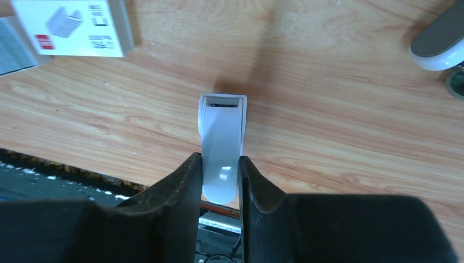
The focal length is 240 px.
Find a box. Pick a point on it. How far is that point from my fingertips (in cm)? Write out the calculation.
Where the fingertips would meet: at (220, 158), depth ~ 14.9 cm
Box: at (73, 27), depth ~ 12.7 cm
Forward = object depth - fingertip depth = 12.7 - 14.9 = -2.2 cm
Right of the fingertips ~ -8.0 cm
Down from the fingertips ~ -7.4 cm
Total distance = sqrt(forward**2 + right**2 + down**2) = sqrt((-2.2)**2 + (-8.0)**2 + (-7.4)**2) = 11.1 cm
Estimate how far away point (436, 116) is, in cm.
15.0
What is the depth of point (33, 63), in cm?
14.7
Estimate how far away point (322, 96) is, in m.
0.151
